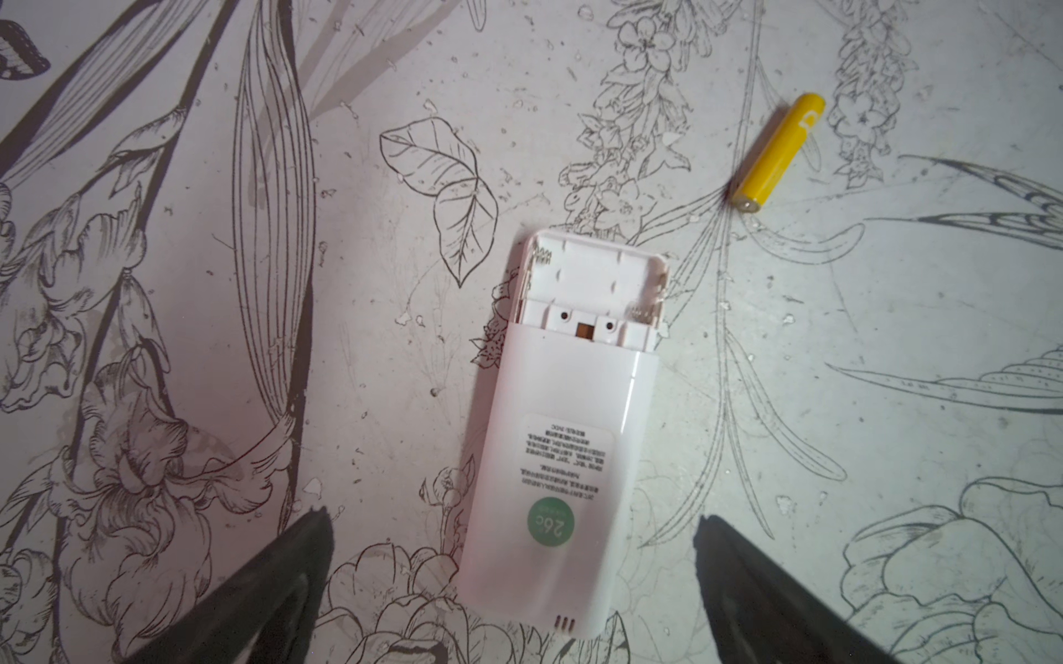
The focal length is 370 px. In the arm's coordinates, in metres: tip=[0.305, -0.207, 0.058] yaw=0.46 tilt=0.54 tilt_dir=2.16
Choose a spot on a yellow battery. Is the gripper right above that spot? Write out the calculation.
Yellow battery: at (791, 132)
Going straight down, the gripper lands at: (515, 490)
Gap right in the picture ≈ 0.101 m
Gap up in the picture ≈ 0.118 m
Picture right, in the arm's axes = (cos(yaw), sin(yaw)) = (cos(0.46), sin(0.46)) = (0.896, 0.444)
Picture up, in the arm's axes = (-sin(yaw), cos(yaw)) = (-0.444, 0.896)
Move = gap right × picture right + gap up × picture up = 0.101 × (0.896, 0.444) + 0.118 × (-0.444, 0.896) = (0.038, 0.151) m
Target = tip + move = (0.305, -0.207) + (0.038, 0.151) = (0.343, -0.056) m
Length of the move = √(0.038² + 0.151²) = 0.156 m
Lined up (within 0.02 m)? 0.156 ≥ 0.02, so no
